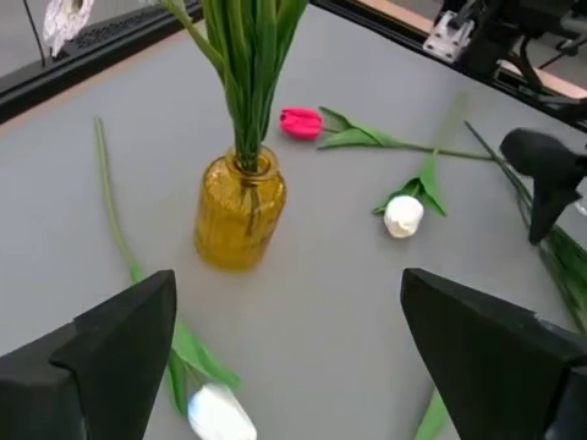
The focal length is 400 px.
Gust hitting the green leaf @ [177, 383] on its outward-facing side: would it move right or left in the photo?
right
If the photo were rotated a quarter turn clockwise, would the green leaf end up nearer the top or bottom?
top
